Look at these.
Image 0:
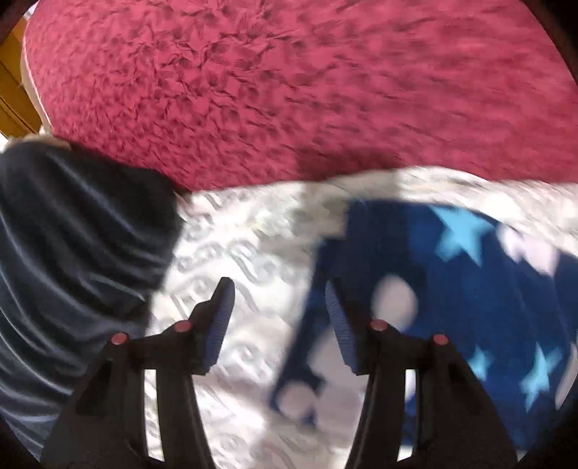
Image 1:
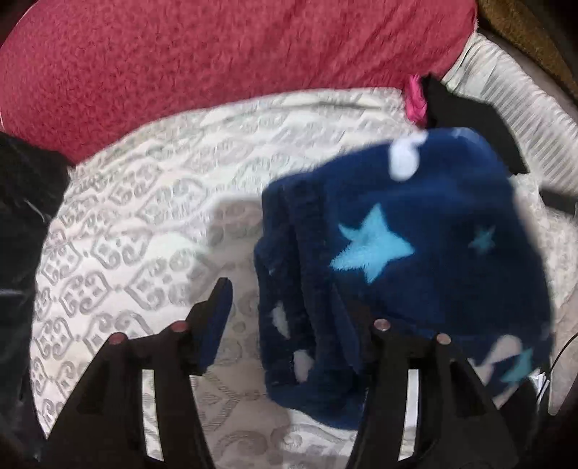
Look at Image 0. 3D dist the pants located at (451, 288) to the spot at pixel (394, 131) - 14.3 cm
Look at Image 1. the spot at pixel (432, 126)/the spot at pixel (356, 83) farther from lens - the spot at pixel (356, 83)
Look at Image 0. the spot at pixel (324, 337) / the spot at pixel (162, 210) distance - 22.2 cm
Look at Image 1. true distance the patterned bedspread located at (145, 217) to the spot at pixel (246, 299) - 17.5 cm
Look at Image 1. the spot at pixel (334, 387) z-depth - 9.5 cm
